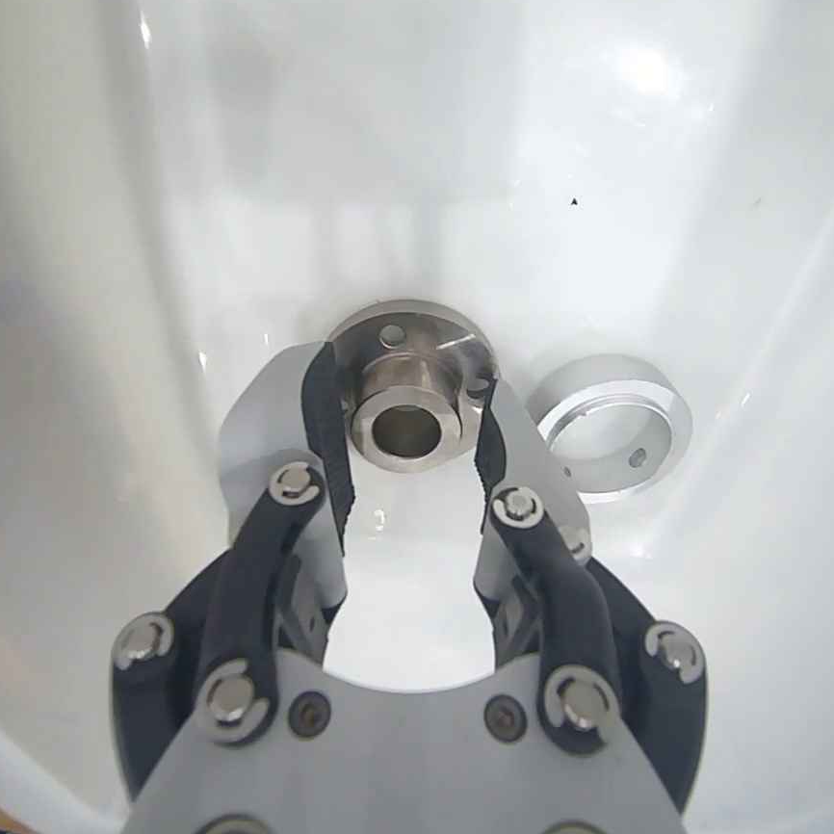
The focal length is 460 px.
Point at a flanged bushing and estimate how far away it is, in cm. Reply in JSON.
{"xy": [408, 430], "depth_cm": 12.5}
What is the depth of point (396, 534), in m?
0.180
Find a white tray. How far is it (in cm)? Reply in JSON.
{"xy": [92, 167], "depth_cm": 10.7}
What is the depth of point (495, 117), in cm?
10.2
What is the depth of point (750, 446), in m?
0.155
